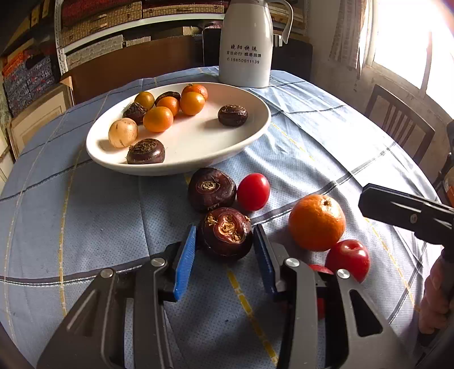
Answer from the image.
**Question:** Width of the red cherry tomato greater than 57 mm?
**Answer:** no

**Question:** The pale tan round fruit — depth? No need to be exact.
**Answer:** around 178 mm

**Question:** I'm trying to figure out if the red cherry tomato or the larger orange mandarin is closer to the camera. Which?
**Answer:** the larger orange mandarin

**Question:** What distance is the blue checked cloth from the camera at? No need to be exact.
**Answer:** around 138 mm

